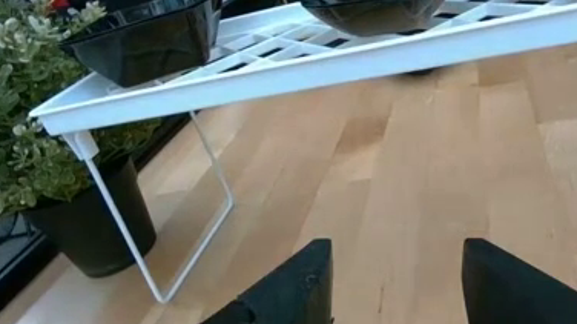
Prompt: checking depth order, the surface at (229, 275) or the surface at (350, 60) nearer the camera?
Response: The surface at (350, 60)

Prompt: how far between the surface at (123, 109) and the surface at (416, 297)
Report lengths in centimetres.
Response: 19.3 cm

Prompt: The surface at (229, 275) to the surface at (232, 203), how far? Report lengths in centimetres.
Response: 10.3 cm

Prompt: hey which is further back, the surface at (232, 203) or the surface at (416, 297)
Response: The surface at (232, 203)

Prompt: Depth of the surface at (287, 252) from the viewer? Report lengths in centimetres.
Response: 36.5 cm

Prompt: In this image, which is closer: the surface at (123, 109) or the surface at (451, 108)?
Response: The surface at (123, 109)

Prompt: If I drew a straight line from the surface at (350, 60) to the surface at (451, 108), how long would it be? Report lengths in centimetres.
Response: 30.7 cm

